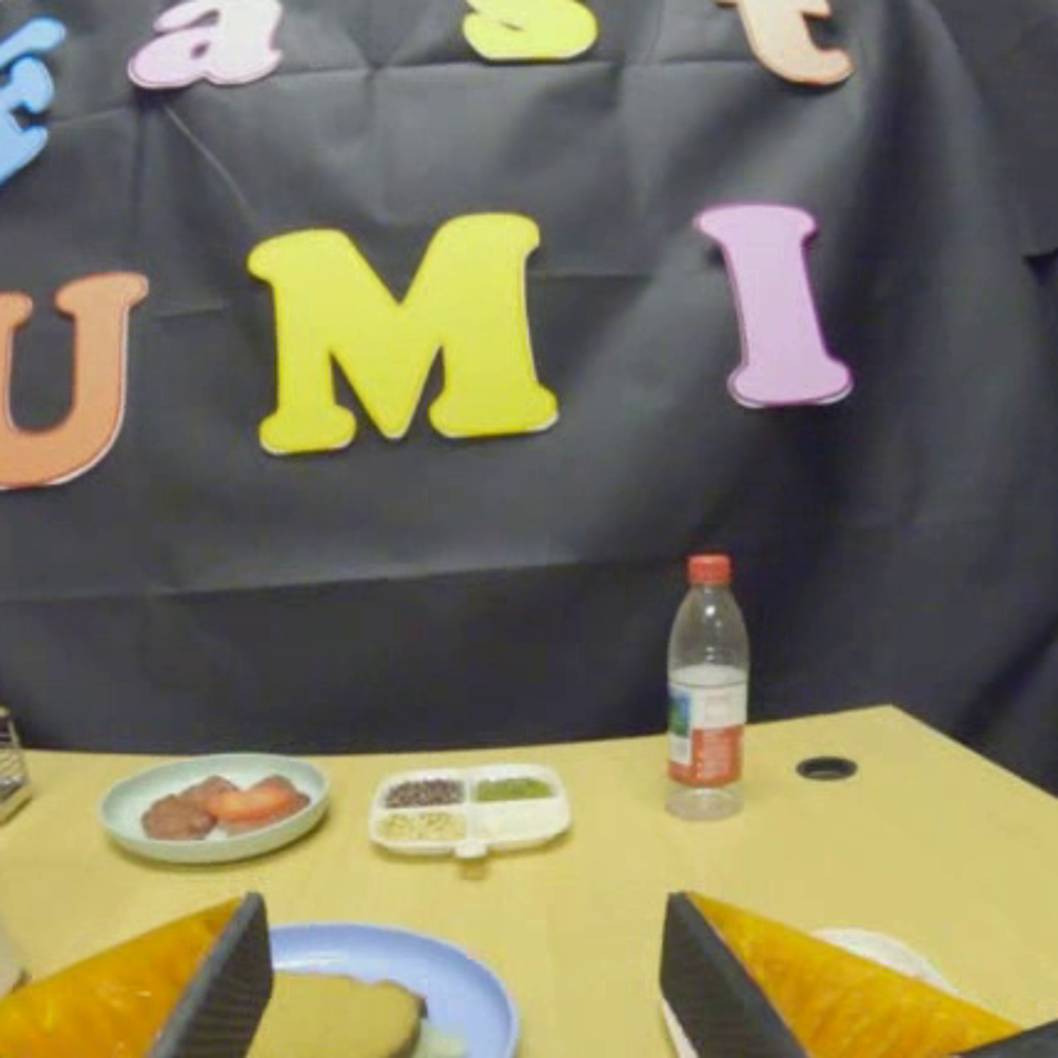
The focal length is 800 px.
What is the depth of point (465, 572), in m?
0.92
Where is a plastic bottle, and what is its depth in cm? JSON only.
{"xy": [708, 693], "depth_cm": 56.2}
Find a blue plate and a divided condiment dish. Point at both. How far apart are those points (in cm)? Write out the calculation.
Blue plate: pixel (483, 1032), depth: about 30.9 cm
Divided condiment dish: pixel (473, 807), depth: about 61.8 cm
Gap in the image plane: about 2.6 cm
Depth gap = 61.8 - 30.9 = 30.9 cm
Straight-line distance = sqrt(gap in the image plane^2 + depth gap^2) = sqrt(2.6^2 + 30.9^2) = 31.0 cm
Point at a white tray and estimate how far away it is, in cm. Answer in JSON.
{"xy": [893, 945], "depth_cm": 34.3}
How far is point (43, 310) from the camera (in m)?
0.88
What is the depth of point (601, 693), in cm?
93.0
